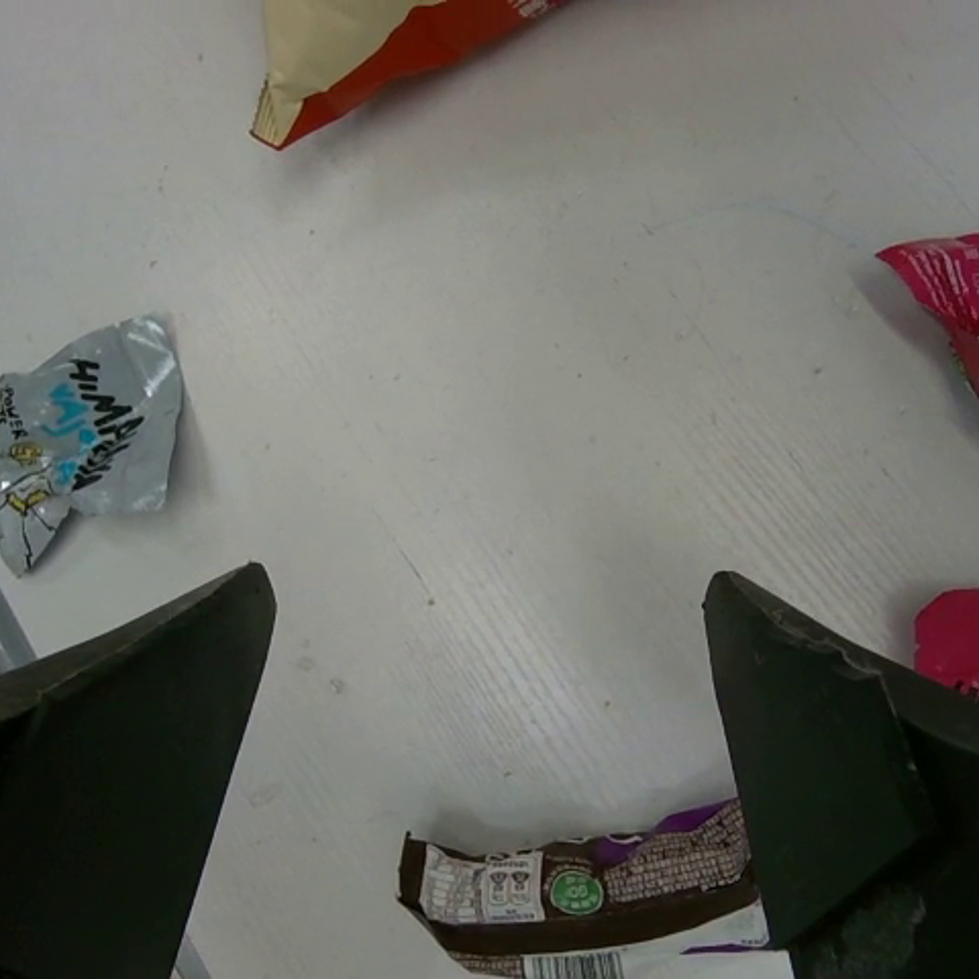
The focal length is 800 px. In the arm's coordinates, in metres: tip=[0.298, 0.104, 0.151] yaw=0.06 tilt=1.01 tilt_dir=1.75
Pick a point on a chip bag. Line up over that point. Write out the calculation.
Chip bag: at (337, 52)
Going straight down, the gripper lands at: (577, 591)
Error right in the image ≈ -0.073 m
Error up in the image ≈ 0.177 m
Image right, in the arm's axes = (cos(yaw), sin(yaw)) = (cos(0.06), sin(0.06)) = (0.998, 0.060)
Image up, in the arm's axes = (-sin(yaw), cos(yaw)) = (-0.060, 0.998)
Move = error right * image right + error up * image up = -0.073 * (0.998, 0.060) + 0.177 * (-0.060, 0.998) = (-0.083, 0.172) m
Goal = tip + move = (0.298, 0.104) + (-0.083, 0.172) = (0.215, 0.276) m
Length of the move = sqrt((-0.083)^2 + 0.172^2) = 0.191 m
Already lined up (within 0.02 m)? 0.191 >= 0.02, so no
